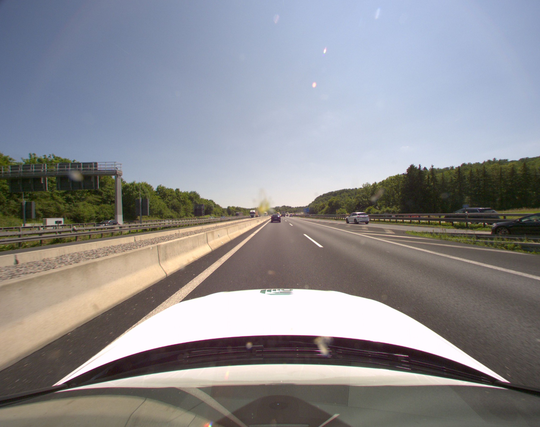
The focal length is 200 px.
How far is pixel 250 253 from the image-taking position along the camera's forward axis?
7.88 m

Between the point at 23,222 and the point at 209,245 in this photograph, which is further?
the point at 23,222

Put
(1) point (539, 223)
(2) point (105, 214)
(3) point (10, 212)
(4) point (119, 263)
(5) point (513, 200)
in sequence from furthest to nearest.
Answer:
(5) point (513, 200) > (2) point (105, 214) > (3) point (10, 212) > (1) point (539, 223) > (4) point (119, 263)

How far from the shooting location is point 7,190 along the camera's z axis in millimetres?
31964

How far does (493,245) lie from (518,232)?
3472 millimetres

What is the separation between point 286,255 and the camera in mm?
7275

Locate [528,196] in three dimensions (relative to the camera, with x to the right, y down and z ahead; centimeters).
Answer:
(7236, -447, 5735)

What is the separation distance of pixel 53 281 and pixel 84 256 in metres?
2.58

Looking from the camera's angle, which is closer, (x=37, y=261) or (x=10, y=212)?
(x=37, y=261)

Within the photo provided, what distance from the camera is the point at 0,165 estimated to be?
101ft

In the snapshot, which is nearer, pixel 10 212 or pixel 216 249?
pixel 216 249

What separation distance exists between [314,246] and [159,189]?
84.2 meters

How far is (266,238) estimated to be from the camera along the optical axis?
41.0 feet

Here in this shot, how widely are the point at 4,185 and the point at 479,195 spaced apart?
113 meters

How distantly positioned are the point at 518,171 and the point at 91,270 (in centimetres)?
9600

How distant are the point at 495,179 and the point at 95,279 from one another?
93.3 meters

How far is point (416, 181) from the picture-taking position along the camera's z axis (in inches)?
2876

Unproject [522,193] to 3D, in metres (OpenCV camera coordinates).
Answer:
(72.05, -5.33, 58.59)

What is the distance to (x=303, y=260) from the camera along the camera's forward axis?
6.55m

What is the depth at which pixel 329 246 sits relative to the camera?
359 inches

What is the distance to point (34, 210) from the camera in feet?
99.0

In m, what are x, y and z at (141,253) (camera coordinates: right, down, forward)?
(-2.90, 0.90, 4.44)

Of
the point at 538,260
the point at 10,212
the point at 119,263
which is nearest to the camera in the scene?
the point at 119,263
